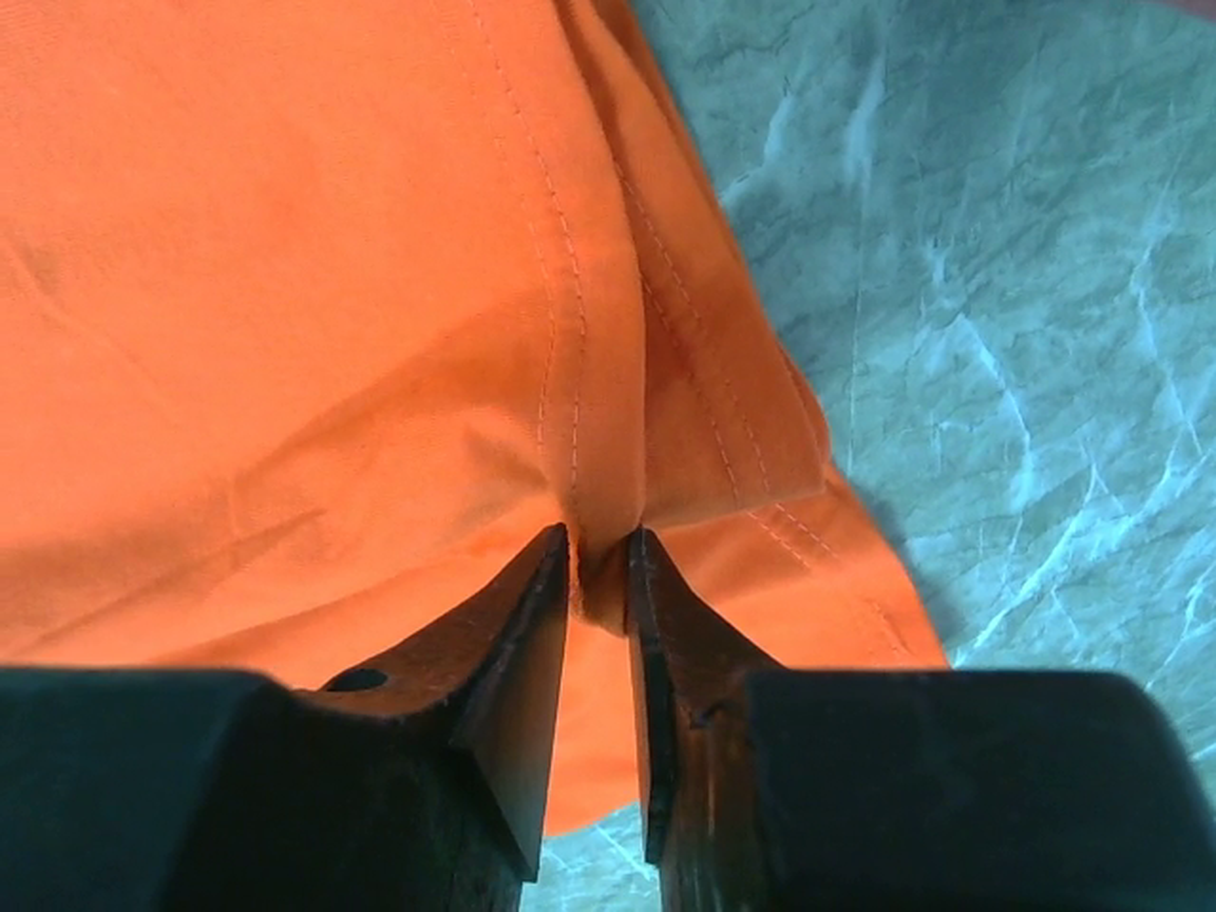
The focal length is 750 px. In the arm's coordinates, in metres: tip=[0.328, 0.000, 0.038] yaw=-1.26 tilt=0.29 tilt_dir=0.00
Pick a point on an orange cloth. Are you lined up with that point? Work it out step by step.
Orange cloth: pixel (377, 293)
Going straight down, the gripper lands at: (596, 540)
Error right in the picture ≈ -0.040 m
Error up in the picture ≈ 0.043 m
Picture right, in the arm's axes = (cos(yaw), sin(yaw)) = (cos(-1.26), sin(-1.26)) = (0.306, -0.952)
Picture up, in the arm's axes = (-sin(yaw), cos(yaw)) = (0.952, 0.306)
Move = error right × picture right + error up × picture up = -0.040 × (0.306, -0.952) + 0.043 × (0.952, 0.306) = (0.029, 0.051) m
Target = tip + move = (0.328, 0.000) + (0.029, 0.051) = (0.357, 0.051) m
Length of the move = √(0.029² + 0.051²) = 0.059 m
Lined up (within 0.02 m)? 0.059 ≥ 0.02, so no
